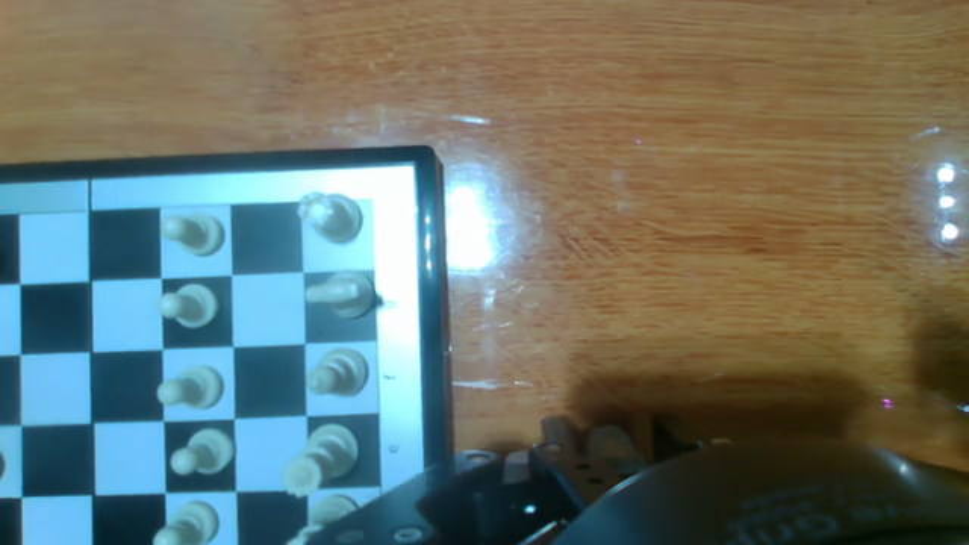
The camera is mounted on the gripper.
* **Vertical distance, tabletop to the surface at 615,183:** 0.0 centimetres
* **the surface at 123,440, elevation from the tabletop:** 1.5 centimetres
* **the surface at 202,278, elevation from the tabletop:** 1.5 centimetres
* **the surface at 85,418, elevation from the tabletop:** 1.5 centimetres
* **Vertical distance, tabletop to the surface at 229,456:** 1.8 centimetres
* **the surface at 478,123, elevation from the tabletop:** 0.0 centimetres
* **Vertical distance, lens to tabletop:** 23.0 centimetres
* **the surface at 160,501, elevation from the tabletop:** 1.5 centimetres
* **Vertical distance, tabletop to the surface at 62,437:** 1.5 centimetres
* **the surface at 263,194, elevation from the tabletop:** 1.5 centimetres
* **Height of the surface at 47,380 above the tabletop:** 1.5 centimetres
